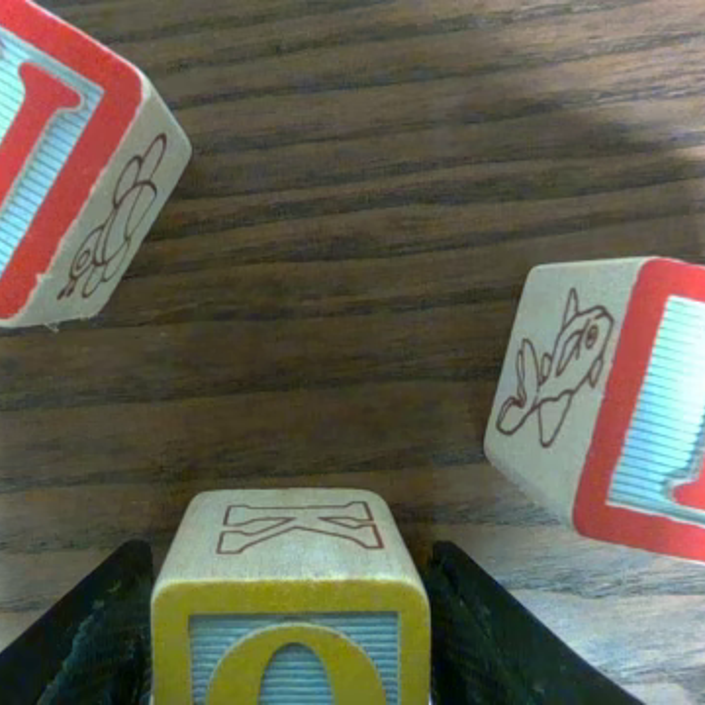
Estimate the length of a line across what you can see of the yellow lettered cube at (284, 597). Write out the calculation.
Real span ≈ 2.9 cm
Edge pixels: (153, 597), (425, 597)
Apparent span = 425 − 153 = 272 px
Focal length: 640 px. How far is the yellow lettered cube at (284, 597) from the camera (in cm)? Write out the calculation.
Distance from the camera = focal length × real span ÷ apparent span = 640 × 2.9 ÷ 272 = 6.8 cm
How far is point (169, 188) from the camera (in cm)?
9.0
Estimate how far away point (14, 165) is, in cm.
6.3
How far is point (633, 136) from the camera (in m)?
0.092
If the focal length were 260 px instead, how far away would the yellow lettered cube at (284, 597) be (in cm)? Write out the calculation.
Distance from the camera = focal length × real span ÷ apparent span = 260 × 2.9 ÷ 272 = 2.8 cm
